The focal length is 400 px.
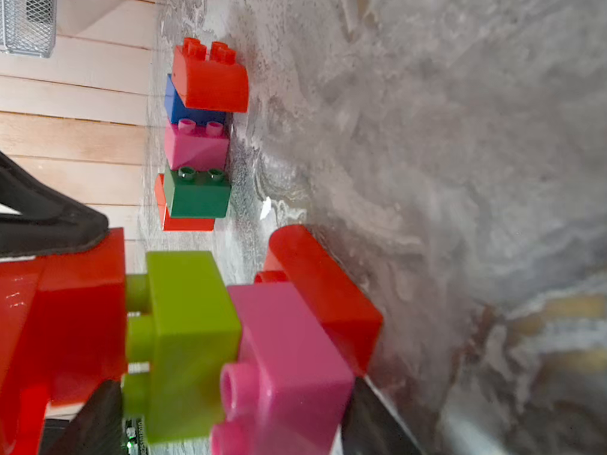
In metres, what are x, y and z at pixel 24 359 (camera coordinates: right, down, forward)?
(-0.056, 0.025, 0.076)

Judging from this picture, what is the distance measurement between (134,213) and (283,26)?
0.587 meters

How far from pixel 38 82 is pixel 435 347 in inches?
25.44

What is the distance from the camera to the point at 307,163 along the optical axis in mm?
144

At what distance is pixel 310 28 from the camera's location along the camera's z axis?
0.460 feet

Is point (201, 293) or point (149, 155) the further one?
point (149, 155)

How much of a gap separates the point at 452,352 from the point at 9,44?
535 mm

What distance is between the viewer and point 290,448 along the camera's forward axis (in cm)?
9.0

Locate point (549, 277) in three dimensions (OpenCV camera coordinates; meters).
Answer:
(0.039, 0.007, 0.076)

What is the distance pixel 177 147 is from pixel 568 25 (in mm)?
177

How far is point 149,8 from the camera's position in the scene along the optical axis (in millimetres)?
555

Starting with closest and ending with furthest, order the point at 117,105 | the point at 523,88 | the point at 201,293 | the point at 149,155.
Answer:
the point at 523,88 → the point at 201,293 → the point at 149,155 → the point at 117,105

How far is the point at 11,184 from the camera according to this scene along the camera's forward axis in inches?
4.32

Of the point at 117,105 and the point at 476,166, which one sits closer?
the point at 476,166

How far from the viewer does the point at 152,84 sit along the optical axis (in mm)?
526

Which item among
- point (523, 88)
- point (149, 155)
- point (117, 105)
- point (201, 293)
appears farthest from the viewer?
point (117, 105)

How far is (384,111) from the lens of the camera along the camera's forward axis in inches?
4.27

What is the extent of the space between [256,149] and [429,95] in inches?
4.12

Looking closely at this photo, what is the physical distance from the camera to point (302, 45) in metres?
0.146

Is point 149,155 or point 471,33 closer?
point 471,33

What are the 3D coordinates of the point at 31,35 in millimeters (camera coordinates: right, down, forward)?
(-319, -209, 405)

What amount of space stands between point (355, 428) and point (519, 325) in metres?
0.037

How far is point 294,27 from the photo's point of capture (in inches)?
5.97
